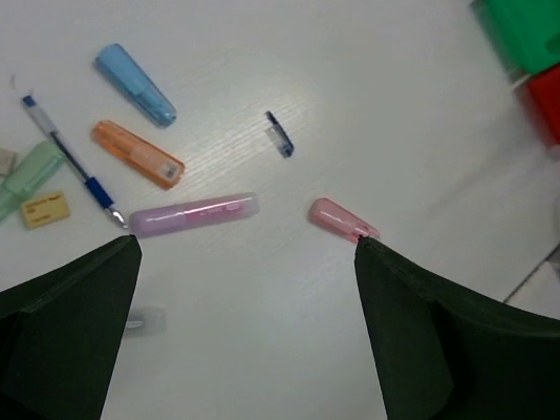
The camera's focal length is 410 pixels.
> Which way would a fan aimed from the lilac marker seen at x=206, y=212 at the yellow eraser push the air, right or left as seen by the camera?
left
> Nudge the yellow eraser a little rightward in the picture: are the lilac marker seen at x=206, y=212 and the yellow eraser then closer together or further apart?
closer together
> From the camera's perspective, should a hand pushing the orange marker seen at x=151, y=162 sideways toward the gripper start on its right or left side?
left
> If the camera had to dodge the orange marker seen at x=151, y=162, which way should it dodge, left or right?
right
